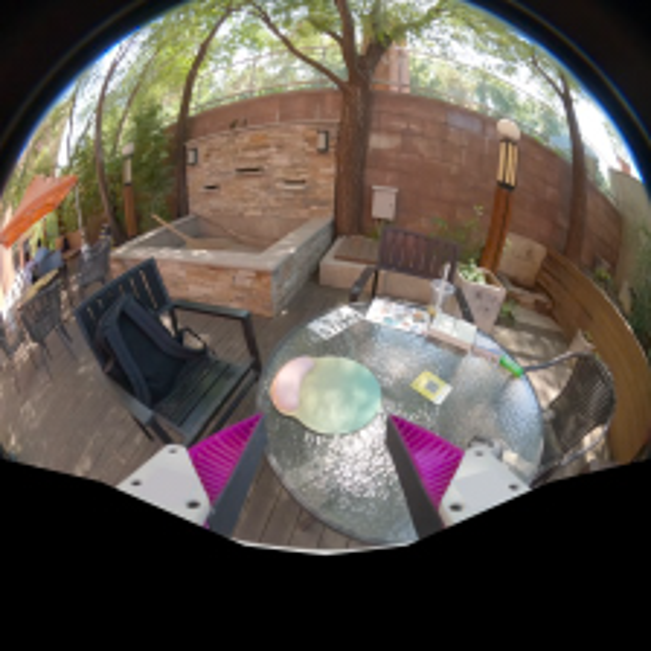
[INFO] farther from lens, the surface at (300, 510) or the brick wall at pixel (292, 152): the brick wall at pixel (292, 152)
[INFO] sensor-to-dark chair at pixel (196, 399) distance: 85 centimeters
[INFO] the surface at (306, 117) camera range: 249 centimeters
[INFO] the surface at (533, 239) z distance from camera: 265 centimeters
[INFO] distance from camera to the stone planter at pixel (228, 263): 189 centimeters
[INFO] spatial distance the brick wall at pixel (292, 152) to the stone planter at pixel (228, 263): 205 centimeters
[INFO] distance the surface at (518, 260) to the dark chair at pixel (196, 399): 396 centimeters
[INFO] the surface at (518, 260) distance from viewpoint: 275 centimeters
